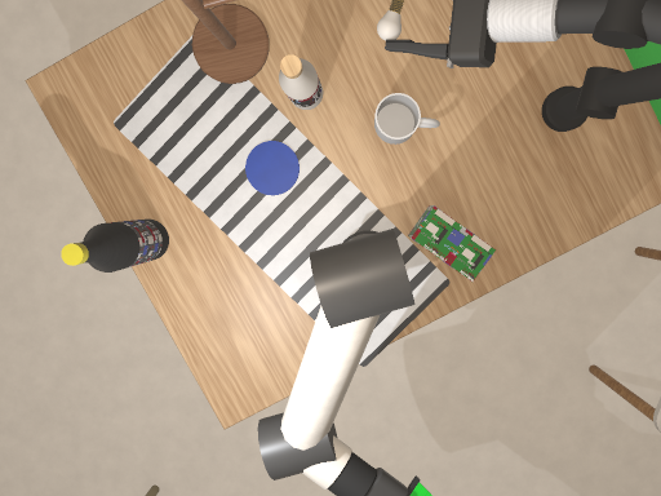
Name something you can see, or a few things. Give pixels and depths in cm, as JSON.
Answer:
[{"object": "bottle", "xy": [119, 246], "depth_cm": 95.1}, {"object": "box", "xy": [451, 243], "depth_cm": 105.1}, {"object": "bulb", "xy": [391, 21], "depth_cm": 80.7}, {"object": "coaster", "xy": [273, 168], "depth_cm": 113.2}]

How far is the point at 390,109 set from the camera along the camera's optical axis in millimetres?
1113

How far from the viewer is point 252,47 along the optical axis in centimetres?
110.7

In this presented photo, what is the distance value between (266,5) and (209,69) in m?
0.15

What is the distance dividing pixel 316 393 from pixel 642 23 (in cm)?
55.8

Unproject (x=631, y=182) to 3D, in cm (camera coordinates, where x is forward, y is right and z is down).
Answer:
(110.3, 53.5, -11.6)

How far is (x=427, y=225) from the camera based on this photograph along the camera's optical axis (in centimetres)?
105.1

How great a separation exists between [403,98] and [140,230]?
48.3 centimetres

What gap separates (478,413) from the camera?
1.91 m

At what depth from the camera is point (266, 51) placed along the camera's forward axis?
3.633 feet

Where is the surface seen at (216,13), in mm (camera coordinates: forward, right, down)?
(1106, -197, -405)

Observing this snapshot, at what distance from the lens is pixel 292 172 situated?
113.1 cm

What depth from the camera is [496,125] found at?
1.11 meters

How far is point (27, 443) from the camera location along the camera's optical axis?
6.550 feet

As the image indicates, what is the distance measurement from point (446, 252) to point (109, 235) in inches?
21.03
